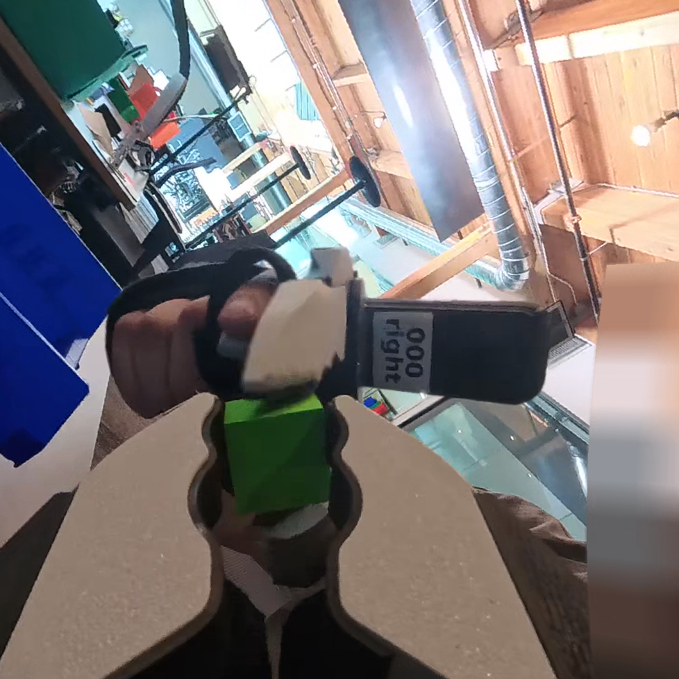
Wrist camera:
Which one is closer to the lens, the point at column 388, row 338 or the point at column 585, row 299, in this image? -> the point at column 388, row 338
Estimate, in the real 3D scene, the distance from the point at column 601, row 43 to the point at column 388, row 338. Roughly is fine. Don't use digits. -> three hundred seventy-two centimetres
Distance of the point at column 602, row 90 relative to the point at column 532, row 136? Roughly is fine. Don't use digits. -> fifty-eight centimetres
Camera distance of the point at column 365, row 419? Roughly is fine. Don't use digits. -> twelve centimetres
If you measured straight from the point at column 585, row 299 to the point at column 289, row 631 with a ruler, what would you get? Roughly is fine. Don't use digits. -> four hundred ninety-two centimetres
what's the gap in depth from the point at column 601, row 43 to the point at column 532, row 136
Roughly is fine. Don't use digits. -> one hundred nine centimetres
